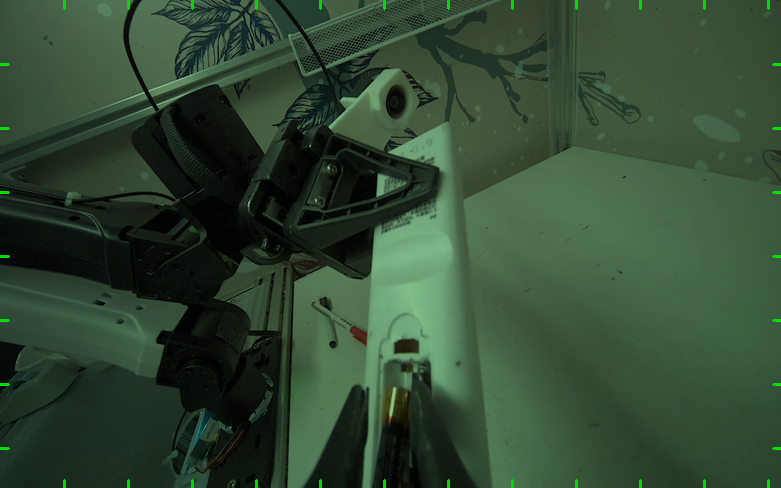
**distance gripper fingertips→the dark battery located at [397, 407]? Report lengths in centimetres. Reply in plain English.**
Distance is 0.8 cm.

